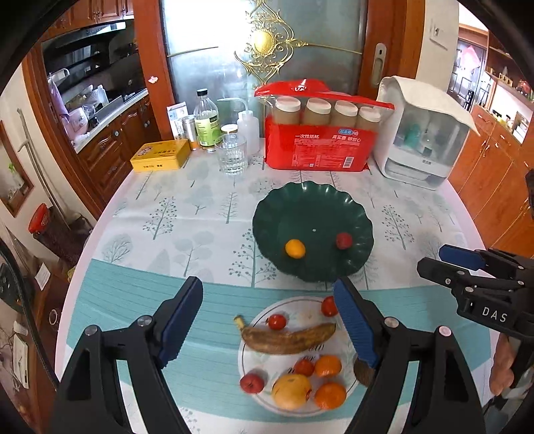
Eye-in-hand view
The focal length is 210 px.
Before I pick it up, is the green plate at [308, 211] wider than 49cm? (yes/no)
No
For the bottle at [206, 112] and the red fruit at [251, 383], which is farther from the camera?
The bottle
